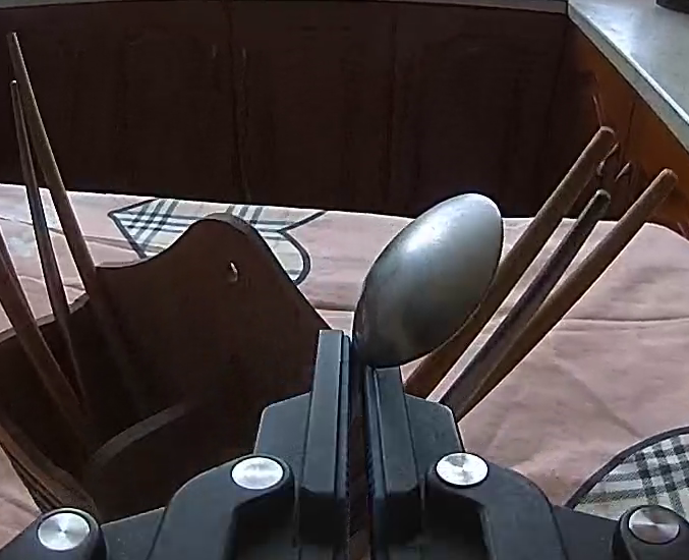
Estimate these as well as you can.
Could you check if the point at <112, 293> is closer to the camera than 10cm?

No.

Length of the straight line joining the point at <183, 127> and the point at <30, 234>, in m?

My estimate is 0.887m.

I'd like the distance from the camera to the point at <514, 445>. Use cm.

Roughly 30.8cm.

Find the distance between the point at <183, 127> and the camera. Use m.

The camera is 1.296m from the point at <183, 127>.

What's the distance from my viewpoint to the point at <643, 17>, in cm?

The point at <643, 17> sits about 94.6cm away.

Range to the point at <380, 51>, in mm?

Close to 1143mm.

